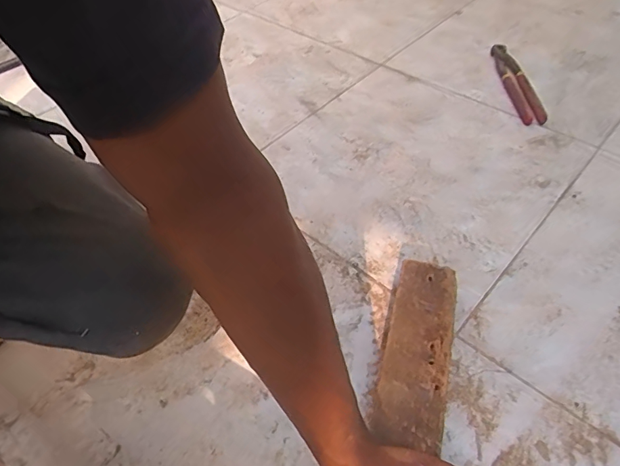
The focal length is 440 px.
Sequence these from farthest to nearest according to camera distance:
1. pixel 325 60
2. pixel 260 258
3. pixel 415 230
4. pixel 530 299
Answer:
pixel 325 60 → pixel 415 230 → pixel 530 299 → pixel 260 258

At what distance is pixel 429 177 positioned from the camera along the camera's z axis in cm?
64.2

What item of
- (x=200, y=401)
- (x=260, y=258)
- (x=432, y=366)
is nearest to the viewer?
(x=260, y=258)

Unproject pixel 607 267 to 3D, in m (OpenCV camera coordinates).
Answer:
(0.357, 0.042, 0.532)

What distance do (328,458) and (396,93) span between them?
2.203ft

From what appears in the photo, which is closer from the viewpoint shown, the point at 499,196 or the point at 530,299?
the point at 530,299

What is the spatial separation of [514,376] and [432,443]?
13.8cm

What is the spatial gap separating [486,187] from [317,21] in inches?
24.17

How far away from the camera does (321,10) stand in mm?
1047

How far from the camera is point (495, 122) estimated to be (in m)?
0.722

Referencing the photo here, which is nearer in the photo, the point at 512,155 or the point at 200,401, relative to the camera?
the point at 200,401

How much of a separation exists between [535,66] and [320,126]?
1.378 ft

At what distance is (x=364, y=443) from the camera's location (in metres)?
0.360

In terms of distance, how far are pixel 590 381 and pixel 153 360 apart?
456mm

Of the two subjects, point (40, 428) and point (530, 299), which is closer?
point (40, 428)

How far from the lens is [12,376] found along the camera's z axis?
491 mm

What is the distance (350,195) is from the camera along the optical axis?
63.5 centimetres

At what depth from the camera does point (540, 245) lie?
558 millimetres

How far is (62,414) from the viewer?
18.12 inches

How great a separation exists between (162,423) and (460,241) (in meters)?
0.406

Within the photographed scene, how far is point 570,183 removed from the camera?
0.618 metres

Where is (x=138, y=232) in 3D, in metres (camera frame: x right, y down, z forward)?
(-0.130, 0.000, 0.336)

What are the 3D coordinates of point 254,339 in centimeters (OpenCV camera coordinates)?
(-3.2, 6.2, 25.8)
